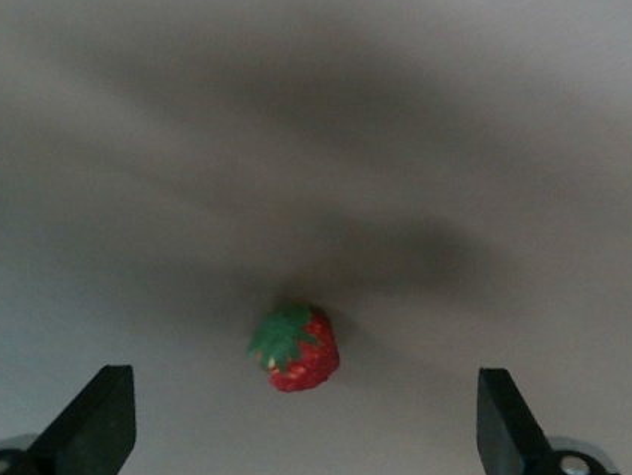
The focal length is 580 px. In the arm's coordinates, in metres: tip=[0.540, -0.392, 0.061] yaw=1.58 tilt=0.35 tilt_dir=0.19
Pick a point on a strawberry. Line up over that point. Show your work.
Strawberry: pixel (296, 347)
Where the gripper would land: (304, 252)
Error right in the image ≈ -0.005 m
Error up in the image ≈ -0.027 m
Image right, in the arm's axes = (cos(yaw), sin(yaw)) = (cos(1.58), sin(1.58)) = (-0.009, 1.000)
Image up, in the arm's axes = (-sin(yaw), cos(yaw)) = (-1.000, -0.009)
Move = error right × image right + error up × image up = -0.005 × (-0.009, 1.000) + (-0.027) × (-1.000, -0.009) = (0.027, -0.005) m
Target = tip + move = (0.540, -0.392) + (0.027, -0.005) = (0.567, -0.397) m
Distance to move = √(0.027² + (-0.005)²) = 0.027 m
Already lined up (within 0.02 m)? 0.027 ≥ 0.02, so no
